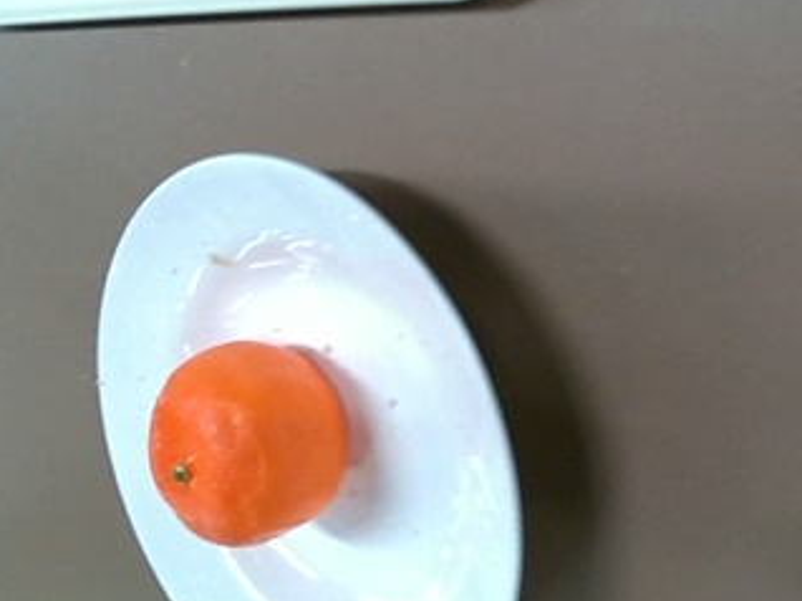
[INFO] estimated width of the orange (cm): 7.1
